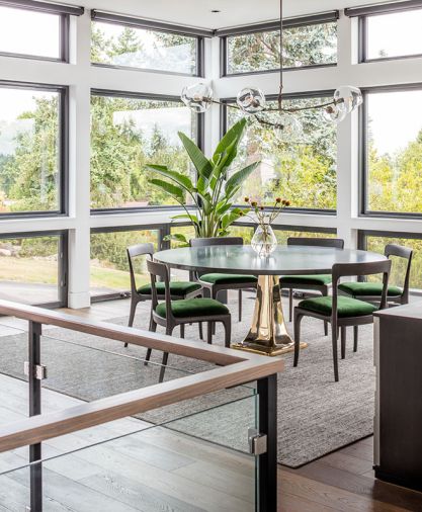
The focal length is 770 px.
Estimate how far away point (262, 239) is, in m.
5.789
